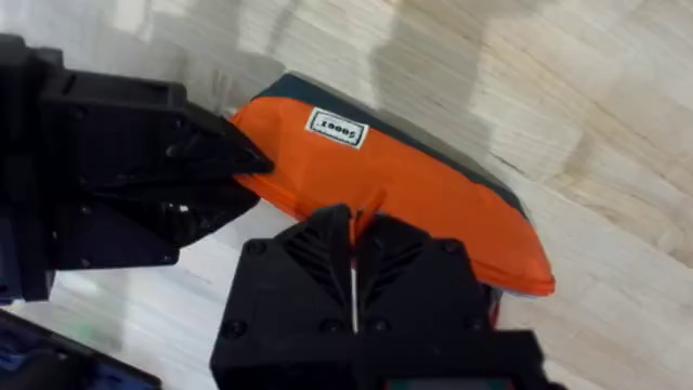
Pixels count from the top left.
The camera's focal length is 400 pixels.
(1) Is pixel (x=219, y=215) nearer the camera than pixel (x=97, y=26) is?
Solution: Yes.
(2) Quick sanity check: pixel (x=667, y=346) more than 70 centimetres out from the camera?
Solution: No.
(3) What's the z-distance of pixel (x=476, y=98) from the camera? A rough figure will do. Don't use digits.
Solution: Twenty-eight centimetres.
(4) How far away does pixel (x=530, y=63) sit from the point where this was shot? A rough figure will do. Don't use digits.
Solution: Twenty-seven centimetres.
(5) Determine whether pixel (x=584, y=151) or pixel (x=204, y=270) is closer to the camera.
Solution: Pixel (x=584, y=151).
